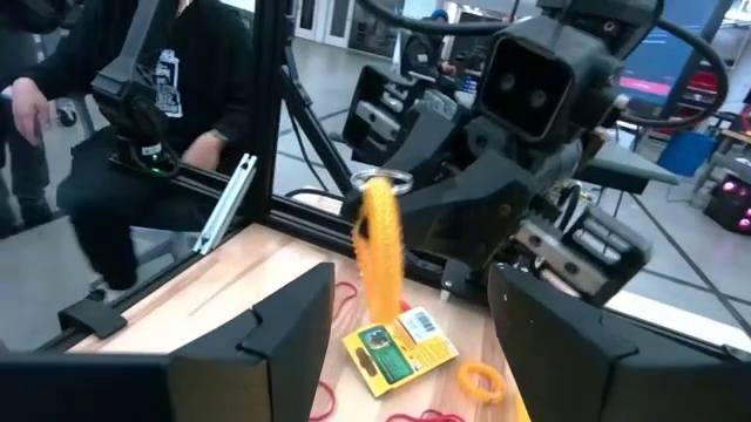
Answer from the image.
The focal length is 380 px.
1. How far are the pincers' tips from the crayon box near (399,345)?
Approx. 32.3 centimeters
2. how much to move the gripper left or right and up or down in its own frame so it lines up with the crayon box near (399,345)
Right 1.4 centimeters, down 22.1 centimeters
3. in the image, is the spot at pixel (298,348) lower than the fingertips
Yes
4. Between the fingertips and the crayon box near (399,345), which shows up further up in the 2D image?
The fingertips
